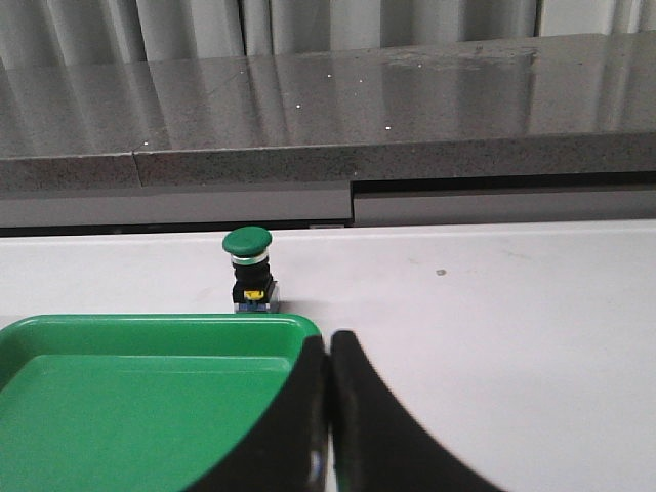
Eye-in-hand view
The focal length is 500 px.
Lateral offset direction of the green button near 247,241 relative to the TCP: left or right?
left
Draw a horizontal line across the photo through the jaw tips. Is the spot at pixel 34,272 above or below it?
above
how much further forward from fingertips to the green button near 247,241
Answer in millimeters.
259
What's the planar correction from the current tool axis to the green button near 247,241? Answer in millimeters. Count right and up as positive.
-64, -69
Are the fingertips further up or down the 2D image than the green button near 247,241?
down
